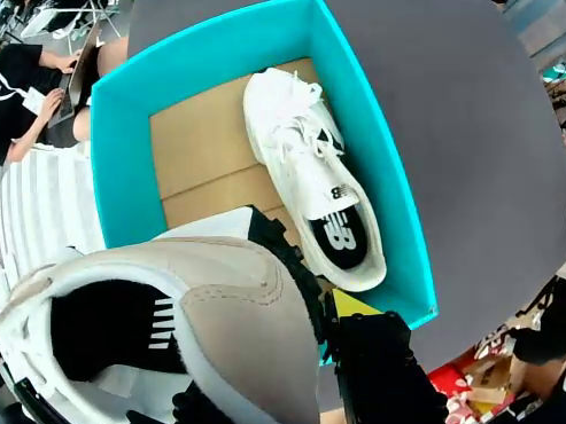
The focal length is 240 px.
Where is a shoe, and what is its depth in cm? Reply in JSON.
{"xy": [294, 135], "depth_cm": 24.4}
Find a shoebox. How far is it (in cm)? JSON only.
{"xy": [173, 163], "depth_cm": 31.8}
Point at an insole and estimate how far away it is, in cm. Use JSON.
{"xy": [340, 233], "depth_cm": 28.3}
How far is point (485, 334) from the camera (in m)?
0.34
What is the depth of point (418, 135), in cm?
34.7
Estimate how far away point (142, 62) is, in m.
0.20
